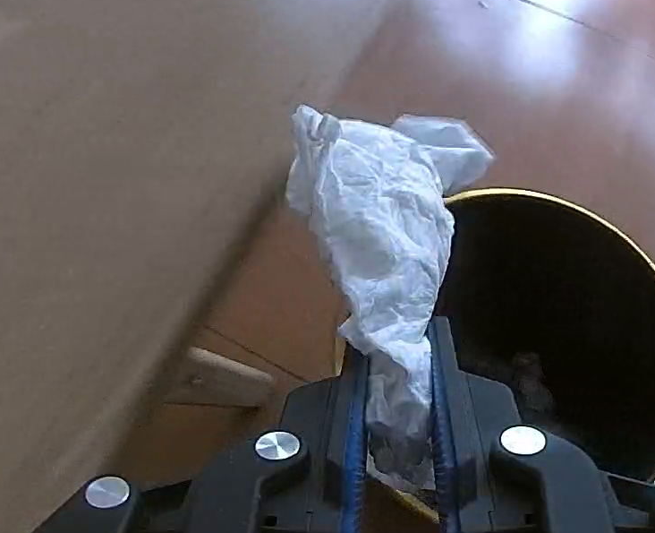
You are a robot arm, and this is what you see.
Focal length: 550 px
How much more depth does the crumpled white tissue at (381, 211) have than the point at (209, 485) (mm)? Approx. 46 mm.
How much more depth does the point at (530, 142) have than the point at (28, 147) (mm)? Approx. 579 mm.
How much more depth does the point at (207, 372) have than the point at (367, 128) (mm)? Approx. 257 mm.
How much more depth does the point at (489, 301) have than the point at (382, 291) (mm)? Approx. 376 mm.
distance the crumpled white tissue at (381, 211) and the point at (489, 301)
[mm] Approx. 392 mm.
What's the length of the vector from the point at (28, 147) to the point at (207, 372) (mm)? Approx. 259 mm.
